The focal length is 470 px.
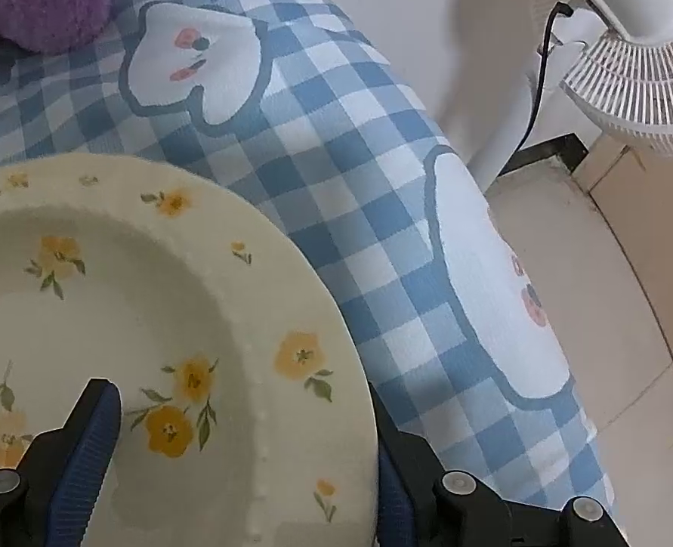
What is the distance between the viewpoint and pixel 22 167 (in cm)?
12.4

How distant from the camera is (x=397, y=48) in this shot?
509mm

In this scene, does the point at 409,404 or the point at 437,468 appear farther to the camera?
the point at 409,404

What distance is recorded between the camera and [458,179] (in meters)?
0.171

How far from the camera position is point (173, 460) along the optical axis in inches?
4.18

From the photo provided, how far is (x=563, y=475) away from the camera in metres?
0.139

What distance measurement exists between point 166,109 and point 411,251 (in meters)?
0.111

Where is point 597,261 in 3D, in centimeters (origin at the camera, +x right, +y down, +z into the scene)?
(66.5, -3.0, 103.7)

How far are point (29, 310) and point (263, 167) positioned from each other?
97mm

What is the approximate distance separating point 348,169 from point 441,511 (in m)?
0.123

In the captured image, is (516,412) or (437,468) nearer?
(437,468)

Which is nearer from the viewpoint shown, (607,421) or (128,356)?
(128,356)

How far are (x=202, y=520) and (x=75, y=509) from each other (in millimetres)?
33

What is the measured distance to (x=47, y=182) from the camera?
0.122m

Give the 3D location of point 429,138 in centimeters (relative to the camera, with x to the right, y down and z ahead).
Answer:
(3.8, -5.2, 17.6)

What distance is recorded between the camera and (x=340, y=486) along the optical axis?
8.7 centimetres

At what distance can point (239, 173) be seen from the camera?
165 mm

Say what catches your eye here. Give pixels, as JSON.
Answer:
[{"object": "white fan", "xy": [649, 19]}]
